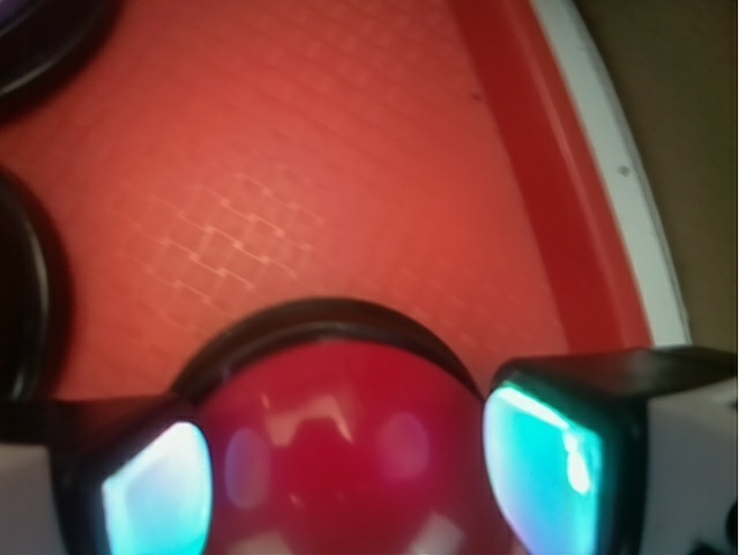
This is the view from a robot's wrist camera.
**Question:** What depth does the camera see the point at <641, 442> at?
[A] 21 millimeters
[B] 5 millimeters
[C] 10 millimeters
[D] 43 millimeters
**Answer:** [D] 43 millimeters

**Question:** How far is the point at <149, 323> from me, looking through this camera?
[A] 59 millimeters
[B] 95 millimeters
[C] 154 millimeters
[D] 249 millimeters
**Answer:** [B] 95 millimeters

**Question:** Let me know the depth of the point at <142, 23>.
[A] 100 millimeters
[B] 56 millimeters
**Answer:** [A] 100 millimeters

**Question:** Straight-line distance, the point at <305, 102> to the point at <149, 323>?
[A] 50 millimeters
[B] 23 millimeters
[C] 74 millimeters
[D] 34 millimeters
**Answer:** [C] 74 millimeters

